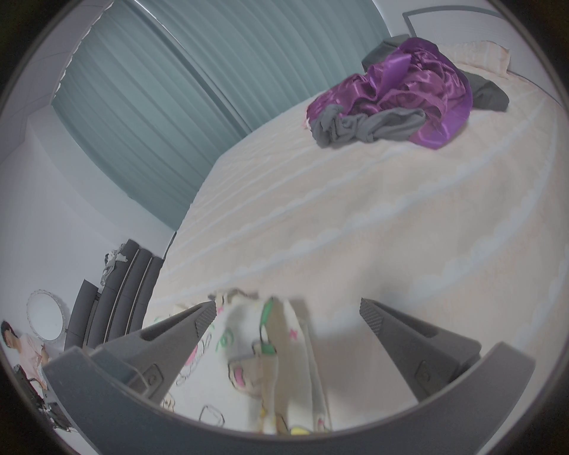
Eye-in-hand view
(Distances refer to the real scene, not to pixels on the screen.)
The vector from the spot at (358,150) to the spot at (424,264) has a length of 188 millimetres.
The scene depth at the spot at (353,103) is 192 millimetres.
The camera's distance to the spot at (365,317) comes out to 81 millimetres.
The distance from the camera to the spot at (174,229) is 1869 millimetres.
The scene depth at the spot at (424,264) is 85 millimetres.
Of the spot at (257,254) and the spot at (306,296), nearest the camera position is the spot at (306,296).
